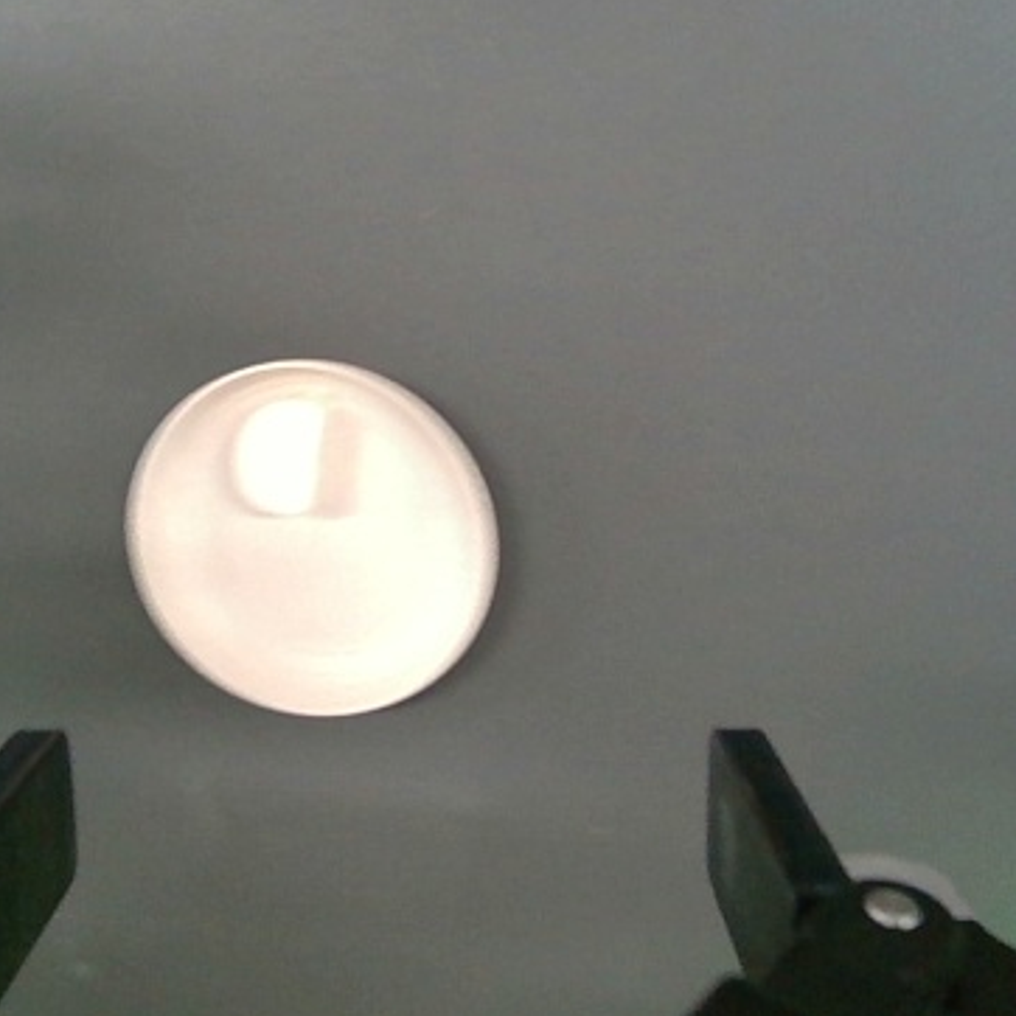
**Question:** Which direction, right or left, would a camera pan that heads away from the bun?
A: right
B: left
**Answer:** A

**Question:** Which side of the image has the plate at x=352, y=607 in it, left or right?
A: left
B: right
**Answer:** A

